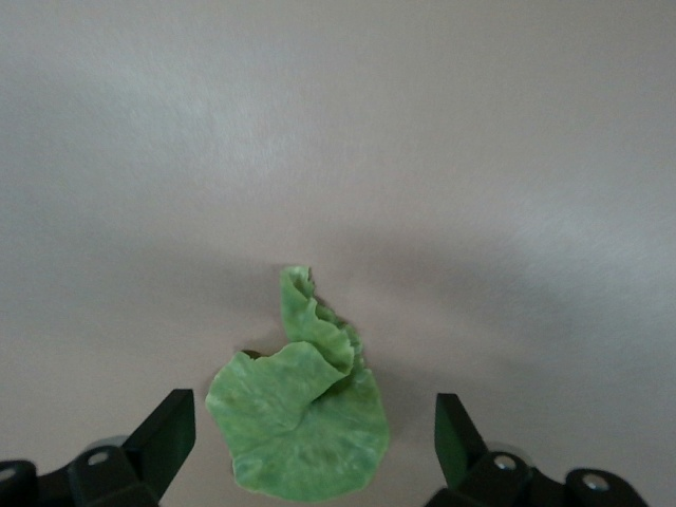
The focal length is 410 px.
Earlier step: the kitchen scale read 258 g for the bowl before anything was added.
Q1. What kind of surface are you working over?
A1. A plain, smooth greyish surface

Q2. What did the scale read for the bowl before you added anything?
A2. The scale read 258 g.

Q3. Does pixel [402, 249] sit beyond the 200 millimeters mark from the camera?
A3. yes

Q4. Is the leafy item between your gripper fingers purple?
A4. No, the leafy item is green.

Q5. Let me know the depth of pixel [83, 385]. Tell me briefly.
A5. 255 millimeters from the camera.

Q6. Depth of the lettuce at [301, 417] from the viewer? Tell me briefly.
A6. Roughly 248 millimeters.

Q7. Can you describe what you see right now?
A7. A crinkled green leaf that looks like lettuce lies on a plain greyish surface, with my two black gripper fingers at the lower corners.

